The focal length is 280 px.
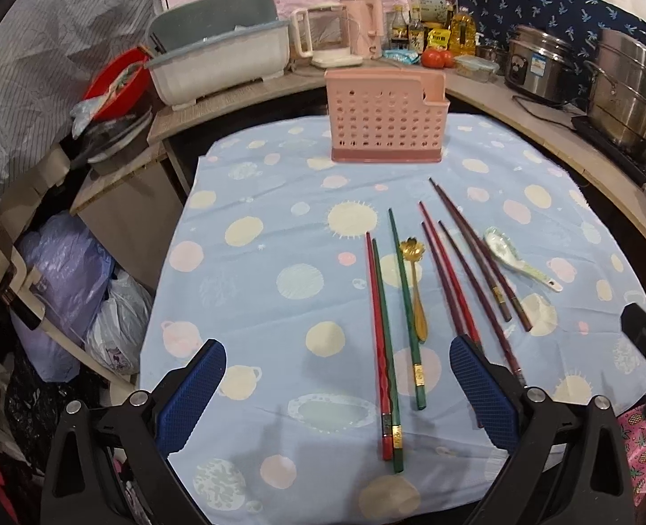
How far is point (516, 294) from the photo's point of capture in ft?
0.796

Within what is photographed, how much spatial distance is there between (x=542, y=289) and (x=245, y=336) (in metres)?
0.329

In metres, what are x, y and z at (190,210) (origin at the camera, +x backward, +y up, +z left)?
(-0.384, 0.078, 0.205)

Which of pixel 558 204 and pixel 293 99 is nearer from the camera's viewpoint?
pixel 558 204

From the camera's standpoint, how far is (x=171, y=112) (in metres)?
0.619

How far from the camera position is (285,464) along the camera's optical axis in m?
0.175

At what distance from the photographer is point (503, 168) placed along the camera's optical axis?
389 millimetres

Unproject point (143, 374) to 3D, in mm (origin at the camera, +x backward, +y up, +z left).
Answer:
(-219, -114, 183)

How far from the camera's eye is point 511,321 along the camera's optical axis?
0.741 ft

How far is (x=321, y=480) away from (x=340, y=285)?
0.613ft

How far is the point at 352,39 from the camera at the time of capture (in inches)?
27.78

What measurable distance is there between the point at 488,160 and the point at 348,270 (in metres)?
0.351

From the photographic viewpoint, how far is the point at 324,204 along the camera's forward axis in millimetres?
362

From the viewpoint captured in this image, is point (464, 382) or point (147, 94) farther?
point (147, 94)

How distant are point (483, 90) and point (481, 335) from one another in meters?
0.774

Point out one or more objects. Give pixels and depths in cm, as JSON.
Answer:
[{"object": "table", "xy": [255, 308], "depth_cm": 27.2}]

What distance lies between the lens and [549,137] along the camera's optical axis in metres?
0.423

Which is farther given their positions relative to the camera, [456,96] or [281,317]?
[456,96]
